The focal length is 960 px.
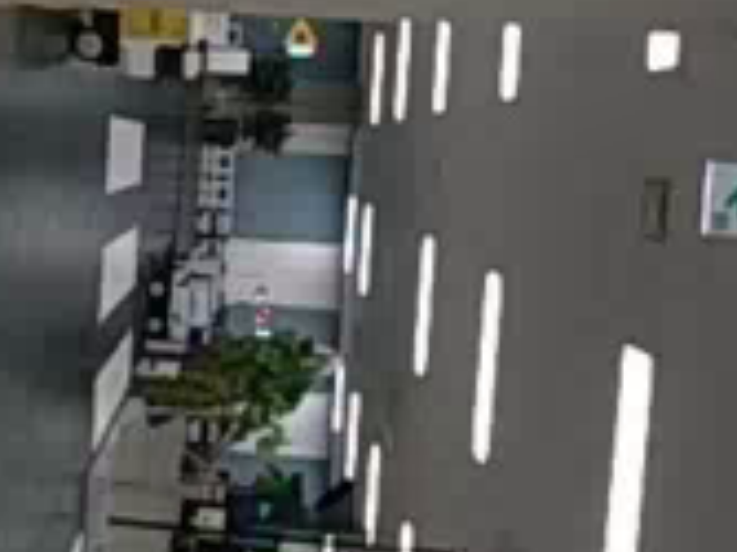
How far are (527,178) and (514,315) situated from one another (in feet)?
2.801

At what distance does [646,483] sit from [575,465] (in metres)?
0.885

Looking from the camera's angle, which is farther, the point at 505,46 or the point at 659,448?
the point at 505,46

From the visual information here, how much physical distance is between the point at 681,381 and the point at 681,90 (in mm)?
1142

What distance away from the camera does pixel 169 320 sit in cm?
867.3

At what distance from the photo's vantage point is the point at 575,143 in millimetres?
5310

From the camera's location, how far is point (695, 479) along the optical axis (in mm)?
3883

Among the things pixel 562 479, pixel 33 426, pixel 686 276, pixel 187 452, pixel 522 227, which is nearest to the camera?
pixel 686 276

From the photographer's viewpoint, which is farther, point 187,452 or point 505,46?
point 187,452

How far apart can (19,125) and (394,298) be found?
561.2 cm

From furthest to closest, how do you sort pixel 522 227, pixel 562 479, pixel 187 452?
pixel 187 452
pixel 522 227
pixel 562 479

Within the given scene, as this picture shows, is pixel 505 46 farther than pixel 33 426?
Yes

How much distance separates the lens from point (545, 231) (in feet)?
18.913

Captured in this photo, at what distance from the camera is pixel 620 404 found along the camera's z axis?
4.464m

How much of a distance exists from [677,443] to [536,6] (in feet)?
6.879

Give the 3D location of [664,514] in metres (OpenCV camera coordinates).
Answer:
(1.109, 0.914, 4.116)

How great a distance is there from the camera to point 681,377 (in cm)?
401.5

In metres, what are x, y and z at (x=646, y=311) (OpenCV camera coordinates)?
(1.134, 0.135, 4.375)

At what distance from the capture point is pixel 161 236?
861.6cm

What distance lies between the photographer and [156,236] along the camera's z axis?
861.1 centimetres

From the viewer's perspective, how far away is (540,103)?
5973mm

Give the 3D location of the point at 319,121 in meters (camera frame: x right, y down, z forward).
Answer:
(-0.479, -1.474, 9.139)

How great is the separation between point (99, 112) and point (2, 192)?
2316mm
